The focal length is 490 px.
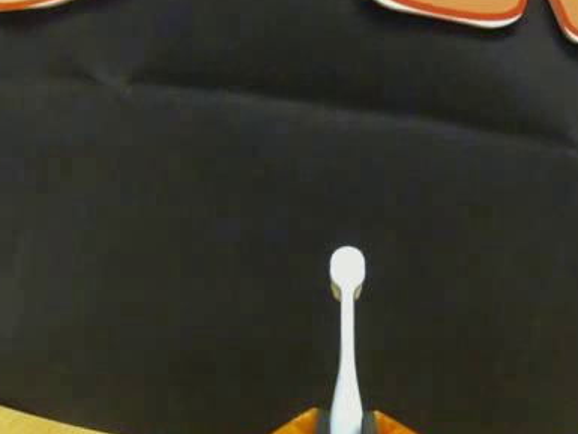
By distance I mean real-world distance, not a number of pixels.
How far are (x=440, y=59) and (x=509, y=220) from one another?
144 mm

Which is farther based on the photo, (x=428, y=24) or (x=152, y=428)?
(x=152, y=428)

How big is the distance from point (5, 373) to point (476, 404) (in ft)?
1.374

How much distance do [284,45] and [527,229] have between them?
0.775 ft

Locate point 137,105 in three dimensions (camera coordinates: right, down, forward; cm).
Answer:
(-11.0, -8.9, 32.4)

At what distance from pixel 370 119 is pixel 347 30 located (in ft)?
0.244

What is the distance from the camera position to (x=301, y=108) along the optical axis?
0.322 metres

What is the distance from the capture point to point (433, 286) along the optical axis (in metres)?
0.339

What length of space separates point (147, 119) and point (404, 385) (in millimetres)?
301

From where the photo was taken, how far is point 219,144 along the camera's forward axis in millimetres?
327

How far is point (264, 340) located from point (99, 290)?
13.3 cm

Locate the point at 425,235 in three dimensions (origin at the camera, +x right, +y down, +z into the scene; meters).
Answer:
(0.097, 0.015, 0.333)

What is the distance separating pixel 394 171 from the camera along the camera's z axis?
1.073 ft

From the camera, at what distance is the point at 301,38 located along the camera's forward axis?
0.314 m

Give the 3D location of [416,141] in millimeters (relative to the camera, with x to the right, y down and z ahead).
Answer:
(89, -60, 323)

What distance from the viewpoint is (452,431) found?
0.364 m

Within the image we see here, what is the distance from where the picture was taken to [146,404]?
361mm

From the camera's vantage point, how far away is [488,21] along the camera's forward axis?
30.5 centimetres

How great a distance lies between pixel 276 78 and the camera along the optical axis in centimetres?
31.9
